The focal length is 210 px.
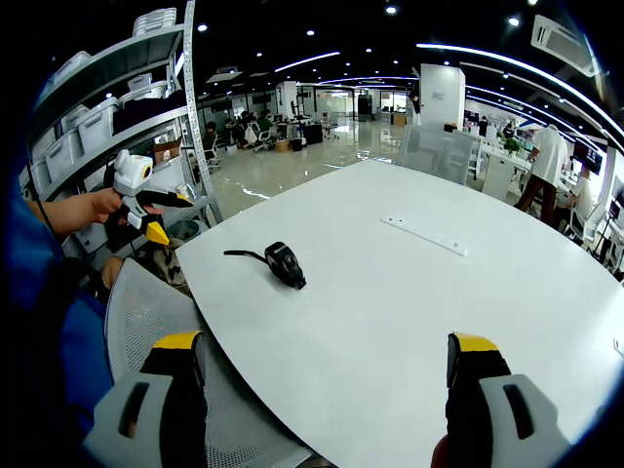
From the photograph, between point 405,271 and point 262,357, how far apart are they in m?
0.368

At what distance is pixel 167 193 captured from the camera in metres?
0.353

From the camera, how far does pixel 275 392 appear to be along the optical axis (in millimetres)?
269

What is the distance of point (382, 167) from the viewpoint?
3.596ft

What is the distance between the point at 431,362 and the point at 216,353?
1.355ft

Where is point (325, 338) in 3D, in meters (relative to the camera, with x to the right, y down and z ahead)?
(0.009, 0.184, 0.351)

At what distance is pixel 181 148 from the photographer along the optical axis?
1.192 meters

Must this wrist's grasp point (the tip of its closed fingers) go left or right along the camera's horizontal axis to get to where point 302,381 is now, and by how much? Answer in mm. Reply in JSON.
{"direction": "left", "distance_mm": 33}

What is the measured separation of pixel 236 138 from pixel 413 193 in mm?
5899

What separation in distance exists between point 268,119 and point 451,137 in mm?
5433

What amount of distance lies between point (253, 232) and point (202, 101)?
6.746m

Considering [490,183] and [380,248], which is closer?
[380,248]

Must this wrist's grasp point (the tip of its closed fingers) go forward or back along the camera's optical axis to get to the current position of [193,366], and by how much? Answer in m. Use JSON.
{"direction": "back", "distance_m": 0.061}

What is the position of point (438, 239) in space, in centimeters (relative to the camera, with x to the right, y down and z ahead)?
(35.6, 0.0, 55.3)

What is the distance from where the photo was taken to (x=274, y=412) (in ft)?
0.780

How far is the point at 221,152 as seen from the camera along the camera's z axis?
208.90 inches

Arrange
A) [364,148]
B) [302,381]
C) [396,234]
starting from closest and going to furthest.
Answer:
[302,381] → [396,234] → [364,148]

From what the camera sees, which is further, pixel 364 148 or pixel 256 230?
pixel 364 148

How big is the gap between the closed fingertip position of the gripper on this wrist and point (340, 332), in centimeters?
26.2

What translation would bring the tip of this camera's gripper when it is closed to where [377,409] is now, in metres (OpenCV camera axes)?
(0.086, 0.205, 0.109)

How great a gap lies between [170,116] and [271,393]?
118.1cm

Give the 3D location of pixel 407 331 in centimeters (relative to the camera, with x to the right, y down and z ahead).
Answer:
(16.6, 17.7, 34.3)

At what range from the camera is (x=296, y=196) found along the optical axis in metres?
0.834

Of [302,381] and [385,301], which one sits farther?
[385,301]

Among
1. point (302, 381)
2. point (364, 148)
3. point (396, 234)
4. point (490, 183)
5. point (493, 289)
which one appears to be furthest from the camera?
point (364, 148)

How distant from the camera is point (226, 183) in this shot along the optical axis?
11.137ft

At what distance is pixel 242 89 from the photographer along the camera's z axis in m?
5.006
